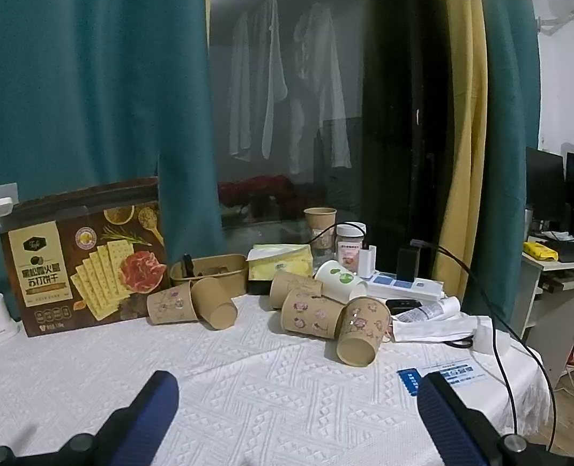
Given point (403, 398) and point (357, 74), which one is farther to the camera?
point (357, 74)

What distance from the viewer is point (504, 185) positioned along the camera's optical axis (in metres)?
0.861

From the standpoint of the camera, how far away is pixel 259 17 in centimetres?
110.5

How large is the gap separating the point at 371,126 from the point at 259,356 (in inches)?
43.57

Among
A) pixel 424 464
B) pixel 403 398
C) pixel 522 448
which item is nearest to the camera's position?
pixel 522 448

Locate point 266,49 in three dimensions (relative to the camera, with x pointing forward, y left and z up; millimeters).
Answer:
(1168, 86, 738)

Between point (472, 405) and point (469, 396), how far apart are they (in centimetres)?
1.7

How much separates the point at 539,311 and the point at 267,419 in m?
1.569

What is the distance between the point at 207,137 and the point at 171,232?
0.714 ft

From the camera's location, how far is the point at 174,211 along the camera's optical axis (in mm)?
677

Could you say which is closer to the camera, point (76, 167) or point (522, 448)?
point (522, 448)

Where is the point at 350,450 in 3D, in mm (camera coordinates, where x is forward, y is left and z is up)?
(281, -66, -221)

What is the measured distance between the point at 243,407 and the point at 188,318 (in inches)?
9.29

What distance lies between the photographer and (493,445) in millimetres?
59

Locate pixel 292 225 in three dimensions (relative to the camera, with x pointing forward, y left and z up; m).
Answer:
(1.336, -0.022, 0.030)

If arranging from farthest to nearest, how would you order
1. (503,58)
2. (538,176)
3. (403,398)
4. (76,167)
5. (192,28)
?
1. (538,176)
2. (503,58)
3. (76,167)
4. (192,28)
5. (403,398)

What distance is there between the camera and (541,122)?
1508 mm

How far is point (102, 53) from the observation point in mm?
549

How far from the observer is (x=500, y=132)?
0.845 meters

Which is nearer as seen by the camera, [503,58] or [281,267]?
[281,267]

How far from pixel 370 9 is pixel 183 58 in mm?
1034

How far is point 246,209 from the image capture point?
1.216 metres

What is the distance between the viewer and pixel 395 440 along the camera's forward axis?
28.5 centimetres
